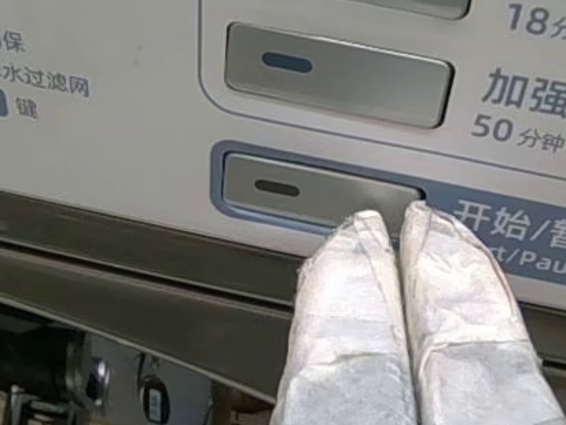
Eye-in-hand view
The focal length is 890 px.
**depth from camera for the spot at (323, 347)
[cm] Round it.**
The depth is 10 cm.

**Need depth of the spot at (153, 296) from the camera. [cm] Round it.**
Around 15 cm.

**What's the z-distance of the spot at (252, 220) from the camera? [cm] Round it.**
The camera is 14 cm from the spot at (252, 220).

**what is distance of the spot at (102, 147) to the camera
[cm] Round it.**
The camera is 13 cm from the spot at (102, 147).

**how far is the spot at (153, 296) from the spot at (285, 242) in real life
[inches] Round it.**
I'd say 1 in.

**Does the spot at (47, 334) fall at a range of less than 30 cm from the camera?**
Yes.

